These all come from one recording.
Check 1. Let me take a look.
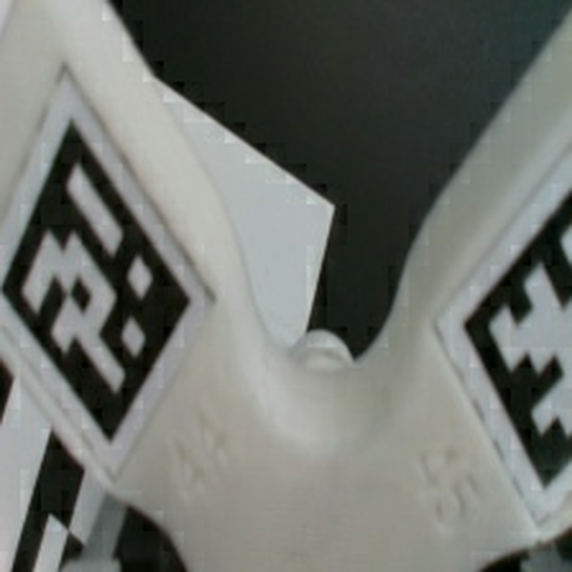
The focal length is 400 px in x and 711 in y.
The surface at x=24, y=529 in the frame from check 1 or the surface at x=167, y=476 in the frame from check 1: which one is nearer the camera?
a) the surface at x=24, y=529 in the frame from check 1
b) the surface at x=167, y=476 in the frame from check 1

b

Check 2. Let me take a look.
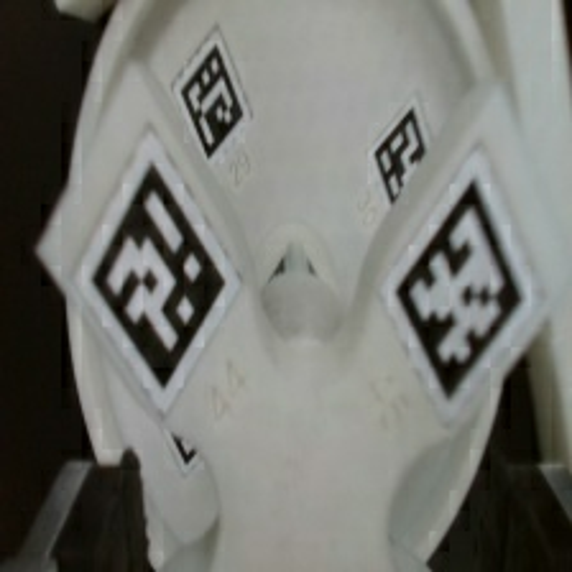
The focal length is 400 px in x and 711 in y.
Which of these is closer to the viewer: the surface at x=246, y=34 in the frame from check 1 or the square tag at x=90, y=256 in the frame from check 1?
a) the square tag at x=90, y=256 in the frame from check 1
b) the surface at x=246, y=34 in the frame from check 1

a

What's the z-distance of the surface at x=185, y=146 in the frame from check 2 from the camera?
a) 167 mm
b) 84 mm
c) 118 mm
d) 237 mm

b

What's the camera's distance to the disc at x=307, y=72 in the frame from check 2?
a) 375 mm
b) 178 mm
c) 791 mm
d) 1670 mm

b

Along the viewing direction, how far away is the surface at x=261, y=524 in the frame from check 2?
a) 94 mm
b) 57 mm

a

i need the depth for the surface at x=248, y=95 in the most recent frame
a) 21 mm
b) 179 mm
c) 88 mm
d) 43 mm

b

